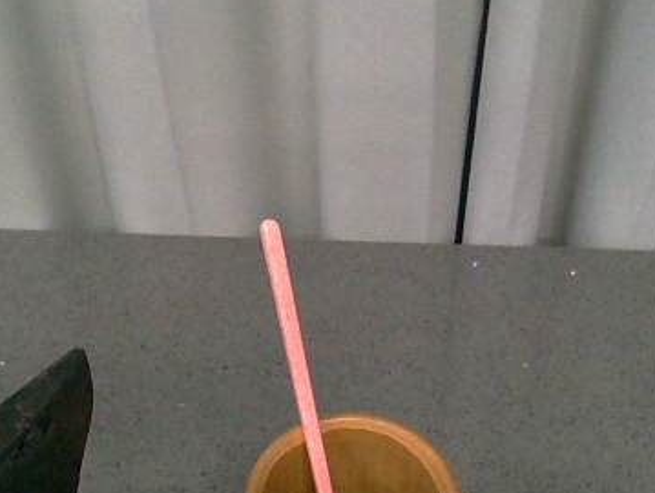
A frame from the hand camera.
Looking through the camera, the point at (409, 132) is about 60 centimeters away.
The point at (416, 461) is at a depth of 30 centimeters.
In camera coordinates, the point at (519, 320) has a depth of 57 centimeters.
The distance from the point at (270, 435) to the chopstick at (301, 400) is 18 centimeters.
Comparing the chopstick at (301, 400) and the point at (270, 435), the more distant object is the point at (270, 435).
The camera is separated from the point at (79, 440) by 10 centimeters.
